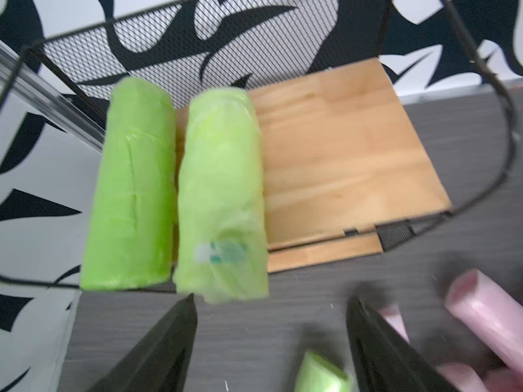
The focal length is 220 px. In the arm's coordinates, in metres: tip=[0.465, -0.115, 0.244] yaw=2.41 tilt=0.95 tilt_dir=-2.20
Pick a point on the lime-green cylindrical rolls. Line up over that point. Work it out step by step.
Lime-green cylindrical rolls: at (130, 190)
Spot straight below the gripper: (292, 308)
Offset right in the picture ≈ -0.093 m
Offset up in the picture ≈ 0.067 m
Picture right, in the arm's axes = (cos(yaw), sin(yaw)) = (cos(2.41), sin(2.41)) = (-0.744, 0.668)
Picture up, in the arm's axes = (-sin(yaw), cos(yaw)) = (-0.668, -0.744)
Move = offset right × picture right + offset up × picture up = -0.093 × (-0.744, 0.668) + 0.067 × (-0.668, -0.744) = (0.024, -0.112) m
Goal = tip + move = (0.465, -0.115) + (0.024, -0.112) = (0.489, -0.227) m
Length of the move = √(0.024² + (-0.112)²) = 0.115 m
Already lined up (within 0.02 m)? 0.115 ≥ 0.02, so no
